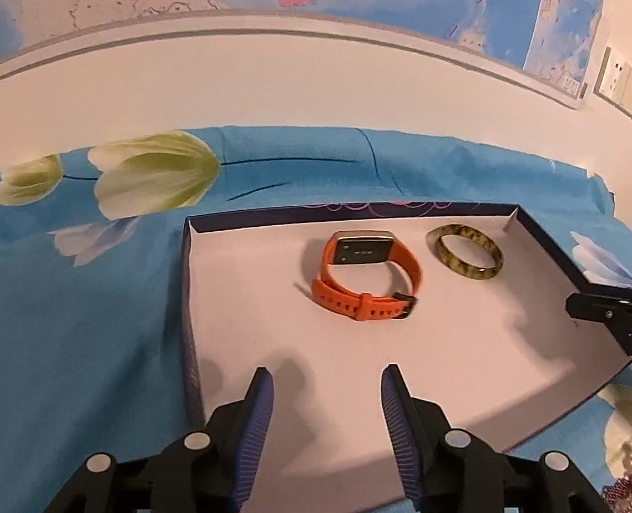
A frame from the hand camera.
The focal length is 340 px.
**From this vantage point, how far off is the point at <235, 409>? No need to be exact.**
about 9 cm

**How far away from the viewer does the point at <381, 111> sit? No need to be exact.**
about 32 cm

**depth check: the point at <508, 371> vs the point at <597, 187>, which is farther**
the point at <597, 187>

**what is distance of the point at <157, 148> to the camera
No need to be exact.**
about 27 cm

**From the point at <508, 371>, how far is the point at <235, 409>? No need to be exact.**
about 17 cm

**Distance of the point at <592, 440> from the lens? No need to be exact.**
about 14 cm

